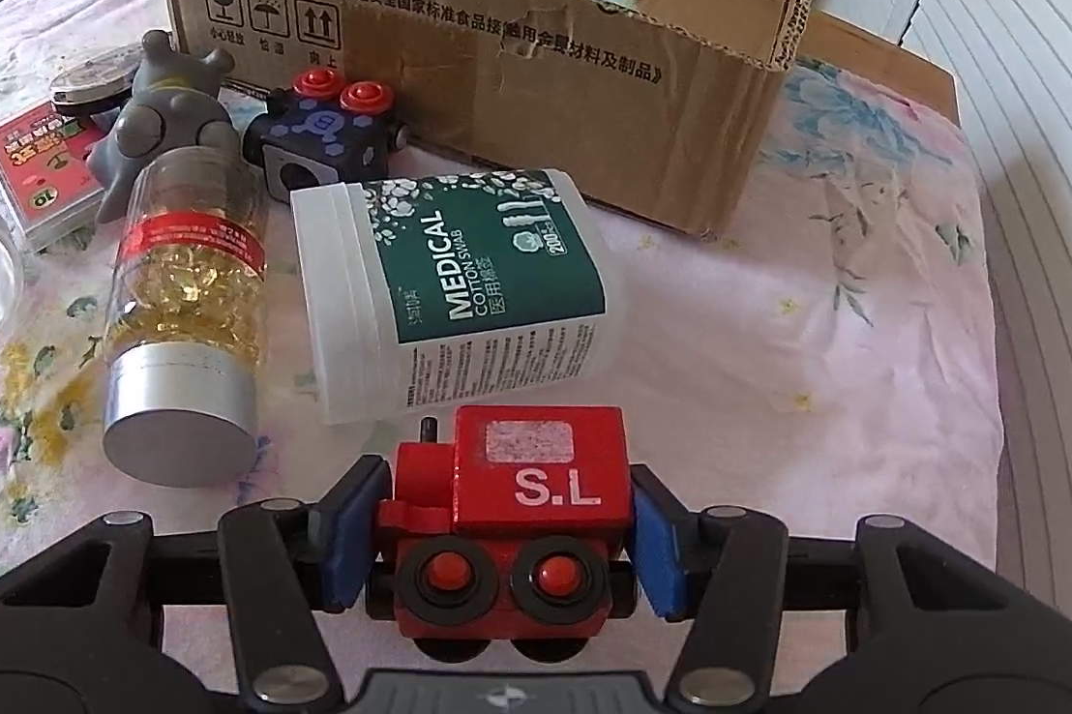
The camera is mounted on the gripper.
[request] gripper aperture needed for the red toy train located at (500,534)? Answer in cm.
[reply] 4 centimetres
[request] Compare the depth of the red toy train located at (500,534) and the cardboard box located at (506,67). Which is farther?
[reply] the cardboard box
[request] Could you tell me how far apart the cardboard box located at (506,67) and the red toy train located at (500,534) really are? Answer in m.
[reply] 0.17 metres
